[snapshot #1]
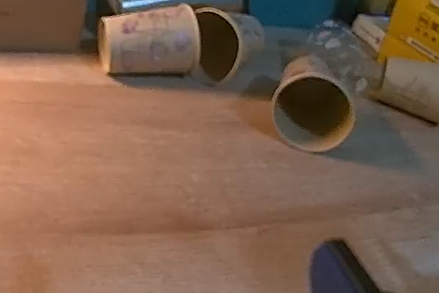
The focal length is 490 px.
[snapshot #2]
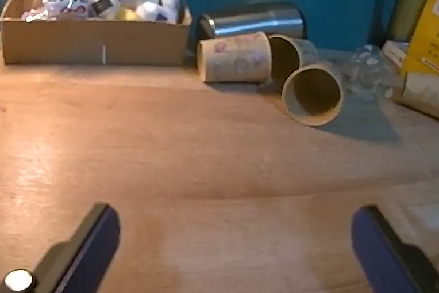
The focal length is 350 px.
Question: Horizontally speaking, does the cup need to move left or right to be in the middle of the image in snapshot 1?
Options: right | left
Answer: right

